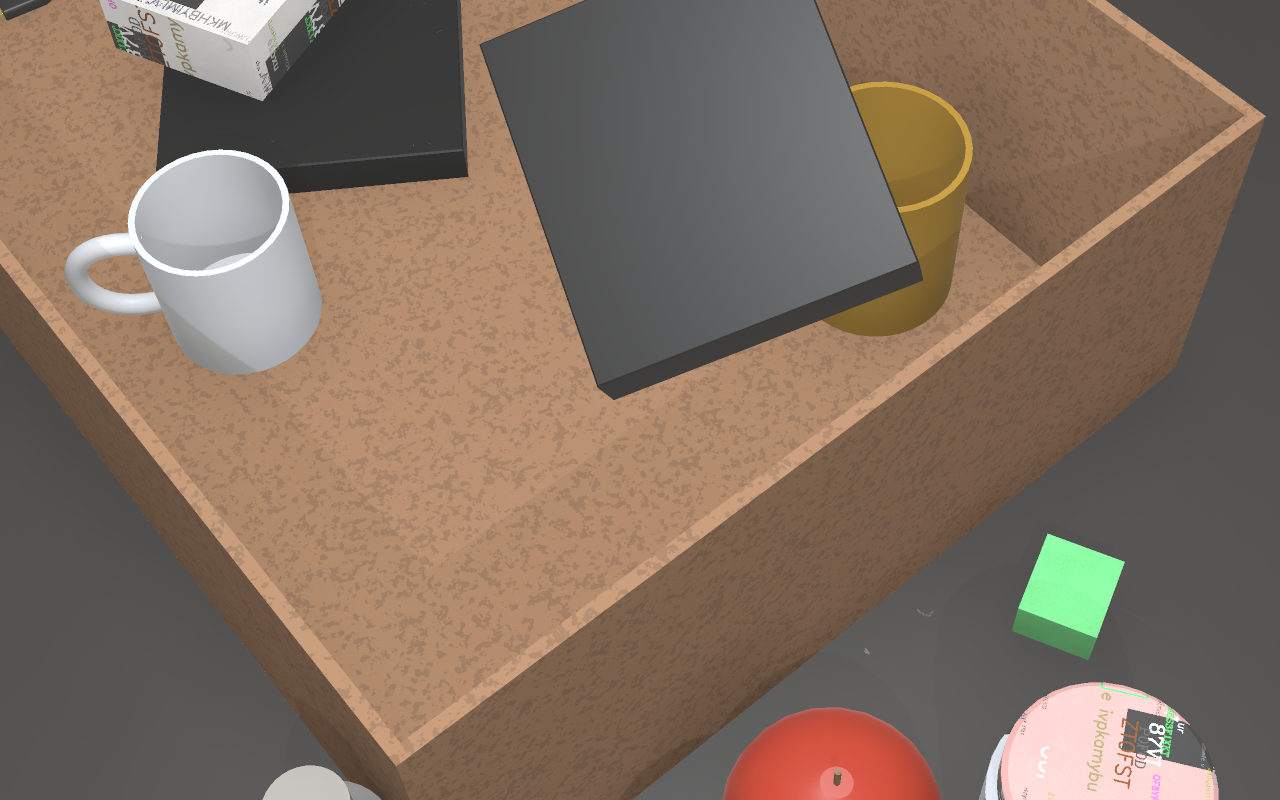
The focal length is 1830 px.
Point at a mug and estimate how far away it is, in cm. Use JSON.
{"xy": [210, 233], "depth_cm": 86.2}
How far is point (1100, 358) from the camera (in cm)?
74.9
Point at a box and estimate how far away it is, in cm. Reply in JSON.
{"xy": [696, 177], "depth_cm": 75.2}
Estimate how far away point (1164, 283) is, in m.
0.739
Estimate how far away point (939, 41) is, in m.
0.822
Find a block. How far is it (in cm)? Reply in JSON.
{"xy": [1067, 596], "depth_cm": 74.7}
